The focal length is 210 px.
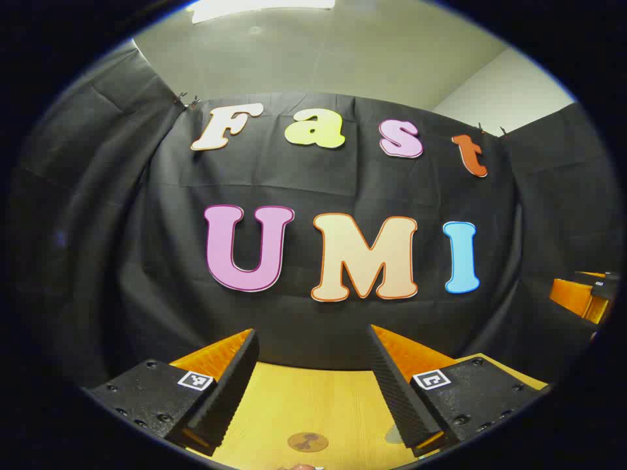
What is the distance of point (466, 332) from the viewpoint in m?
0.552

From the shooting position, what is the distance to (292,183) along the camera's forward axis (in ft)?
2.215

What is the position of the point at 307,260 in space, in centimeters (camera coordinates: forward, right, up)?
(61.5, -1.8, -8.5)

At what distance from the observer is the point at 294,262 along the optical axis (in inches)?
24.18

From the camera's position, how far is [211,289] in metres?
0.604

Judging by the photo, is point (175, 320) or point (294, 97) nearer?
point (175, 320)

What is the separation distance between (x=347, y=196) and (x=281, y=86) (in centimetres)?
213.8

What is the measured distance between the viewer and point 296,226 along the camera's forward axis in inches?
24.86

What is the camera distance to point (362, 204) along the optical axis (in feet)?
2.145

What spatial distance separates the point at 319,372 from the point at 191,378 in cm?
67.0

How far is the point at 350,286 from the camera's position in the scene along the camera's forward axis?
605mm

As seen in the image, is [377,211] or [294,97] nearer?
[377,211]

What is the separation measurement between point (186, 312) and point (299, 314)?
409mm

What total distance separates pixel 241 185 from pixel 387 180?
1.662 feet

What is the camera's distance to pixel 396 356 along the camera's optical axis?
9.7 cm

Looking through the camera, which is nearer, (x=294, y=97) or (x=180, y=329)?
(x=180, y=329)

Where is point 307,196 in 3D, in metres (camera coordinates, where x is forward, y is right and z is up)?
(0.660, -0.018, 0.142)

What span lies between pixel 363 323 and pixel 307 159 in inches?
25.99

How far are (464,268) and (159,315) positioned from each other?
1.120m

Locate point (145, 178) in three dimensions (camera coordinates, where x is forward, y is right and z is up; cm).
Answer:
(63.0, -69.5, 26.9)

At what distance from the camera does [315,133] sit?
747 millimetres
